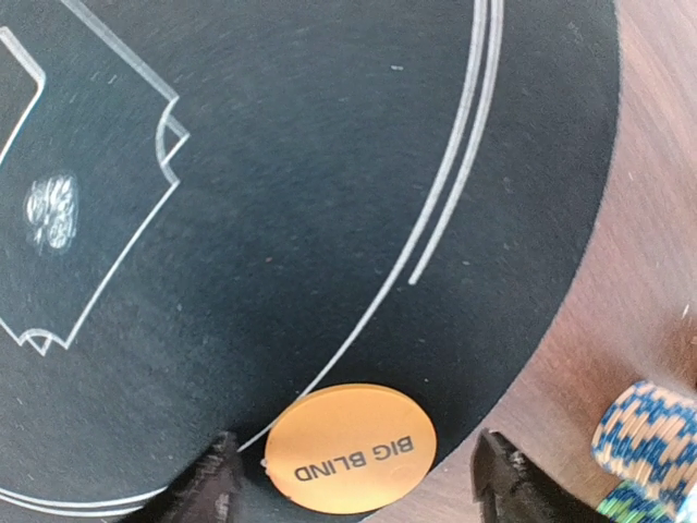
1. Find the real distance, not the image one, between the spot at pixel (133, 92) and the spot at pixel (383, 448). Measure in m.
0.112 m.
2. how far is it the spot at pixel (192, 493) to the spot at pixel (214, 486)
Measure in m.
0.013 m.
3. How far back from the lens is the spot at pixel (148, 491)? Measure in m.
0.093 m.
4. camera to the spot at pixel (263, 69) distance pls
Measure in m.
0.074 m.
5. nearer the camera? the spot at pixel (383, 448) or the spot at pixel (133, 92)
The spot at pixel (133, 92).
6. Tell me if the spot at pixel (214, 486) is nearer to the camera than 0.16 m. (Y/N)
Y.
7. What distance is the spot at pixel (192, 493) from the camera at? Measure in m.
0.063 m.
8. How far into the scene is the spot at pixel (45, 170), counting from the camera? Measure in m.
0.070 m.
